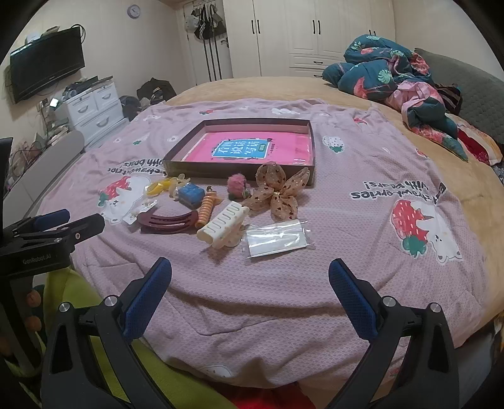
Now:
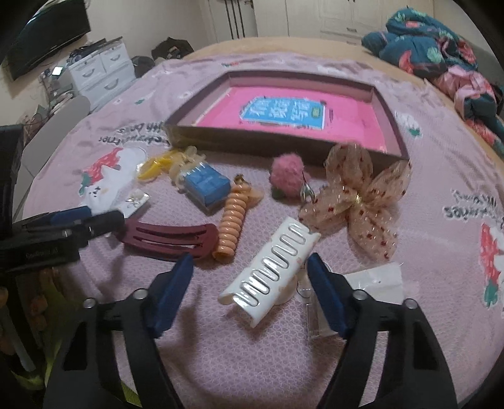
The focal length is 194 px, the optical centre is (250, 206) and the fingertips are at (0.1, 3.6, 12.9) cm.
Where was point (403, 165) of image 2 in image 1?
[305, 169]
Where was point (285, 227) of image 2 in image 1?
[230, 205]
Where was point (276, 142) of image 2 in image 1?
[231, 168]
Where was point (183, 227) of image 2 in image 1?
[178, 215]
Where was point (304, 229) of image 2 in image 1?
[239, 205]
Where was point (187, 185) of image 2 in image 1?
[180, 194]
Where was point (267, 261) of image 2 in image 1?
[220, 217]
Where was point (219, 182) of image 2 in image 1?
[198, 191]
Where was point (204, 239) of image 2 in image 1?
[191, 217]
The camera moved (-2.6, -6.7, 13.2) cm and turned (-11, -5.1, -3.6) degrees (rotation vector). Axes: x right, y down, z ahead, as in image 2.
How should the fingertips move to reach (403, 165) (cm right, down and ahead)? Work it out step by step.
Same point in image 1: (305, 169)
Lens distortion: too large to triangulate
Depth by eye ≈ 13.5 cm
Right of the camera ≈ 14.2 cm
Down from the camera ≈ -3.8 cm
Offset = (right, down, depth) - fingertips = (14.2, -3.8, 13.5) - (0.1, 3.6, 12.9) = (14.1, -7.4, 0.6) cm
Between the fingers? no
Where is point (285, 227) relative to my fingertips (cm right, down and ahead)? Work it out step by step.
Same point in image 1: (230, 205)
Lens distortion: small
Corrected for the turn = (230, 205) rotated by (11, 5.1, 3.6) degrees = (248, 167)
Shift in y = 167 - 227 = -60 px
Pixels from centre = 167 - 206 = -39 px
Depth = (focal length × move down - pixels from centre × move ahead) / shift = (194 × (-6.7) - (-39) × 13.2) / (-60) = (-1299.8 - (-514.8)) / (-60) = -785 / (-60) = 13.1 cm
Right of the camera = (x - centre x) × depth / focal length = (285 - 250) × 13.1 / 194 = 2.4 cm
Down from the camera = (y - centre y) × depth / focal length = (227 - 206) × 13.1 / 194 = 1.4 cm
Offset = (right, down, depth) - fingertips = (2.4, 1.4, 13.1) - (0.1, 3.6, 12.9) = (2.3, -2.2, 0.2) cm
Between the fingers? no
